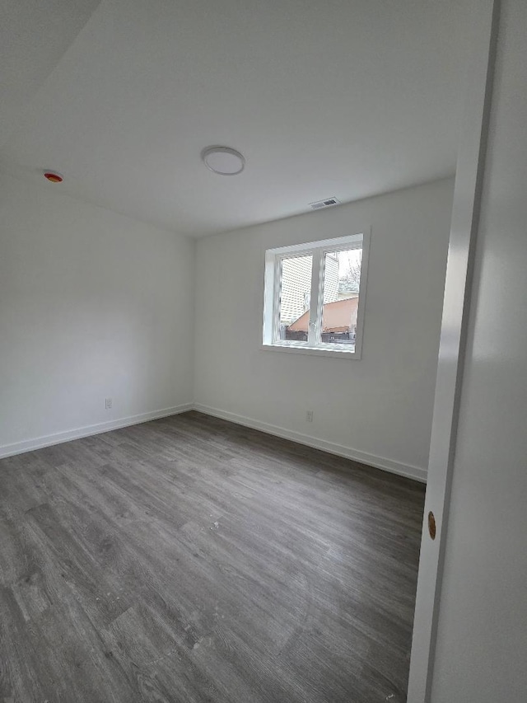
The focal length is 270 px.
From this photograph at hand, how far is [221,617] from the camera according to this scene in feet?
3.92

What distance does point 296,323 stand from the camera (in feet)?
10.5

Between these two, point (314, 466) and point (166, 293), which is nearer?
point (314, 466)

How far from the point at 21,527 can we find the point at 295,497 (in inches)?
70.3

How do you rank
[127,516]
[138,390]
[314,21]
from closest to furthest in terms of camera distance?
1. [314,21]
2. [127,516]
3. [138,390]

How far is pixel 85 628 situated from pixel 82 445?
2.04m

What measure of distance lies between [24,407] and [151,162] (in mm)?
2522

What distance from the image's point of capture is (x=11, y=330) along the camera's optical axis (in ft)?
8.20

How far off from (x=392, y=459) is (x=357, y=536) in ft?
3.22

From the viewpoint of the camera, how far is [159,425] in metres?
3.45

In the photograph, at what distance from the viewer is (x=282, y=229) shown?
10.0 feet

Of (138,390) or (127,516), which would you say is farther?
(138,390)

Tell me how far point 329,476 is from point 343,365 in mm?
1045

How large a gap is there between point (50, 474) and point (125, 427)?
1076 millimetres

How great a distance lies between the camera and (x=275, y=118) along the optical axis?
1573mm

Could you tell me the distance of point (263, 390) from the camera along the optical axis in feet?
11.0

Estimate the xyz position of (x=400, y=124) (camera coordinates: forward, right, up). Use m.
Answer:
(1.57, 0.80, 1.32)

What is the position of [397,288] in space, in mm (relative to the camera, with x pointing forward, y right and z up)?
(2396, 1186, 555)

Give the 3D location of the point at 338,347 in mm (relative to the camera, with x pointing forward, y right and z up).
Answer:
(2854, 795, 43)

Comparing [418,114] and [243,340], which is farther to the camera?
[243,340]

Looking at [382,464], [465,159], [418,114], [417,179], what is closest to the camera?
[465,159]

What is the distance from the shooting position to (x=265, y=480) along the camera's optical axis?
2289 millimetres

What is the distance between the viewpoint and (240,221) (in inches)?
124
